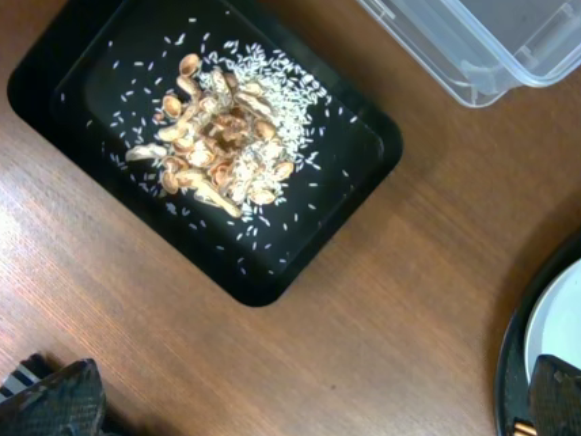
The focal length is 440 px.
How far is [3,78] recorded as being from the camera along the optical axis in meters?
0.394

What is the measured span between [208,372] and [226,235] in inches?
5.00

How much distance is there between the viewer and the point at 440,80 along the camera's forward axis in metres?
0.365

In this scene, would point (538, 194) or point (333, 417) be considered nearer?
point (538, 194)

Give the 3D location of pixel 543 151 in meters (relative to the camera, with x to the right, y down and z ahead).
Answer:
(0.219, -0.058, 0.367)

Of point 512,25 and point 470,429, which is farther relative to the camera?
point 470,429

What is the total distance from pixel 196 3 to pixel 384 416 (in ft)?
1.297

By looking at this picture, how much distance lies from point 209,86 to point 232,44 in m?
0.040

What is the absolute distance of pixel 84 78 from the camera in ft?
1.264

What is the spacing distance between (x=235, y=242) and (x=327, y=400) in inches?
6.53

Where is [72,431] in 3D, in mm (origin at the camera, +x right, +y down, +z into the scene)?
(-42, 41, 86)

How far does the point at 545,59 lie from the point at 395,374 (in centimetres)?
29.9

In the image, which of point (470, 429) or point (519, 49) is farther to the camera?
point (470, 429)

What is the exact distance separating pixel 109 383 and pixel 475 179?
14.80 inches

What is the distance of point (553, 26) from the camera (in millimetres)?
354

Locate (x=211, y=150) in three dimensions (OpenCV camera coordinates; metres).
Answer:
(-0.066, -0.057, 0.379)

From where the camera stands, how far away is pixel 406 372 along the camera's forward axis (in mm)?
389

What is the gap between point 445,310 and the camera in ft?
1.255

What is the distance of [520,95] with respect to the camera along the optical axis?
365mm

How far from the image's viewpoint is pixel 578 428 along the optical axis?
75mm

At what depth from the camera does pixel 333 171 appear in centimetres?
37.8
